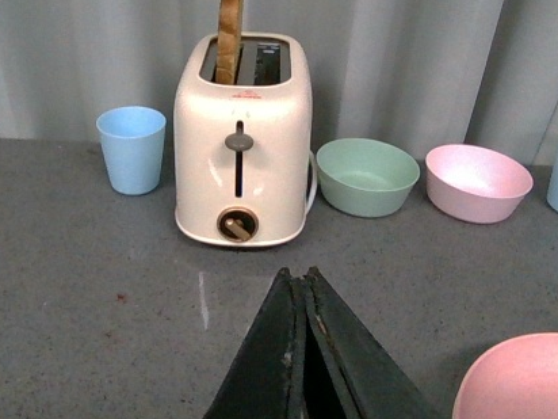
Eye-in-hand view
Is it more than 240 millimeters from the camera to the spot at pixel (375, 240)? True or false? True.
Is it more than 220 millimeters from the camera to the spot at pixel (98, 376)? True or false? True.
Is it more than 30 millimeters from the camera to the spot at pixel (243, 418)? True or false? True.
